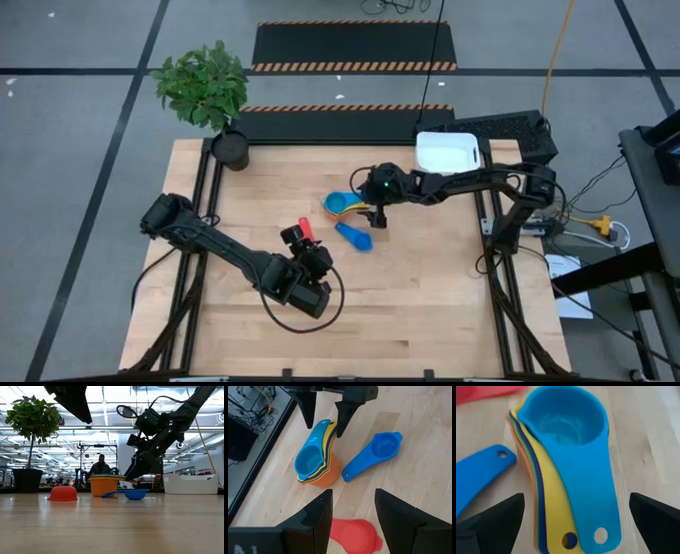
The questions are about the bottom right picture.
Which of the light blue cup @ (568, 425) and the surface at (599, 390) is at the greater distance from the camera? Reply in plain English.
Seen from the camera, of the light blue cup @ (568, 425) and the surface at (599, 390) the further one is the surface at (599, 390).
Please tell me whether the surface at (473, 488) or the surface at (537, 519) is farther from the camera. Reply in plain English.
Of the surface at (473, 488) and the surface at (537, 519), the more distant from the viewpoint is the surface at (473, 488).
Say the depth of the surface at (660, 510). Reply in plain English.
The surface at (660, 510) sits 79mm from the camera.
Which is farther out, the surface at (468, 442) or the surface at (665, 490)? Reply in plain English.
When the surface at (468, 442) and the surface at (665, 490) are compared by camera distance, the farther is the surface at (665, 490).
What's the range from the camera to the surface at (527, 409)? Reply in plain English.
The scene depth at the surface at (527, 409) is 121mm.
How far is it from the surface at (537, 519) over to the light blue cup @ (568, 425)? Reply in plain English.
The estimated distance from the light blue cup @ (568, 425) to the surface at (537, 519) is 85mm.
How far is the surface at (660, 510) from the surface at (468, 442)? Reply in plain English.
Between the surface at (660, 510) and the surface at (468, 442), the distance is 180mm.
